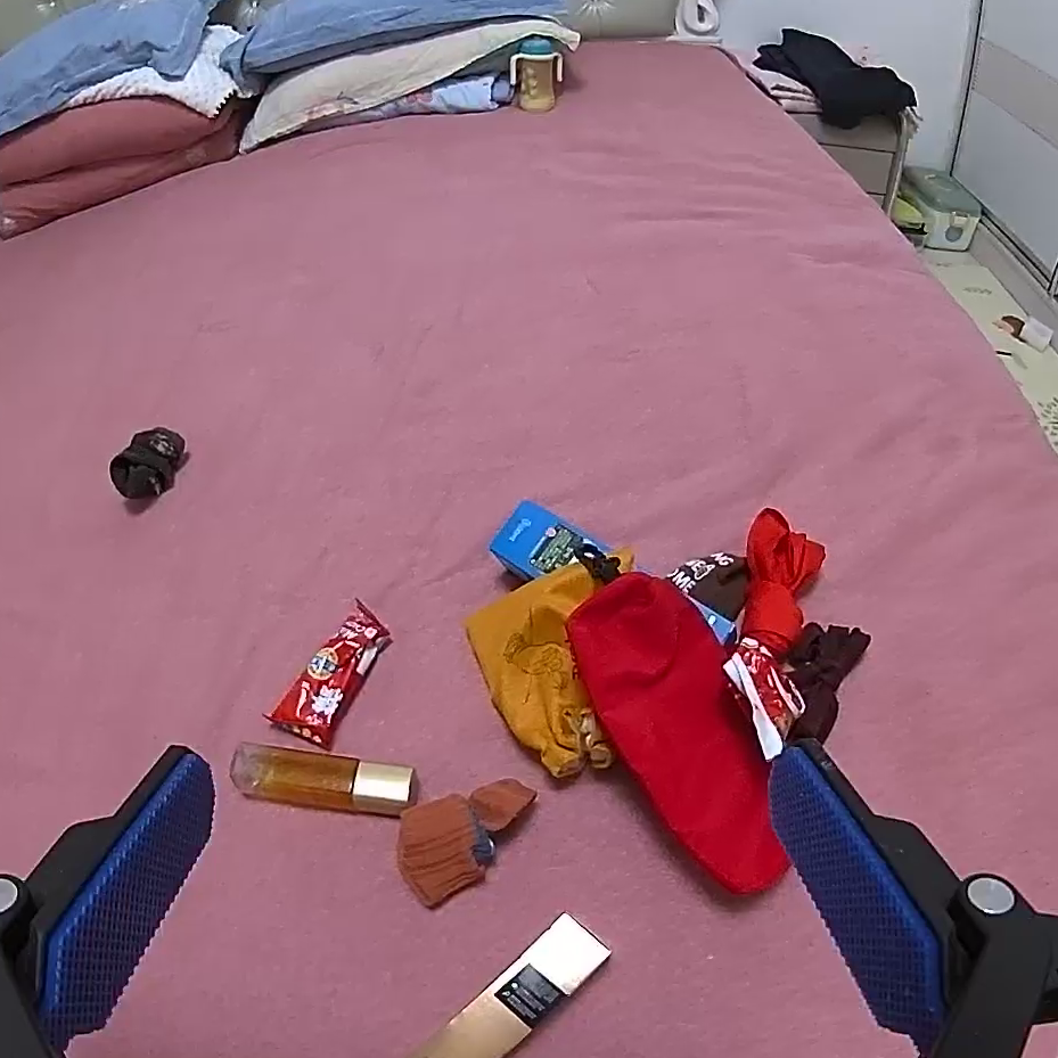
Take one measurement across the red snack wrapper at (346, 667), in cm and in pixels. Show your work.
True span ≈ 9.4 cm
Edges: (294, 735), (381, 622)
Apparent span = sqrt((381 - 294)^2 + (735 - 622)^2) = 143 px
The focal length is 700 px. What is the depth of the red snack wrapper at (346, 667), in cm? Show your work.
Distance from the camera = focal length * true span / apparent span = 700 * 9.4 / 143 = 46.0 cm
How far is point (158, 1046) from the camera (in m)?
0.312
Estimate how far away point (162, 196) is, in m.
1.070
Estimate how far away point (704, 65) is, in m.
1.201
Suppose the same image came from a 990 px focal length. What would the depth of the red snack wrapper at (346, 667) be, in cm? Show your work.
Distance from the camera = focal length * true span / apparent span = 990 * 9.4 / 143 = 65.1 cm
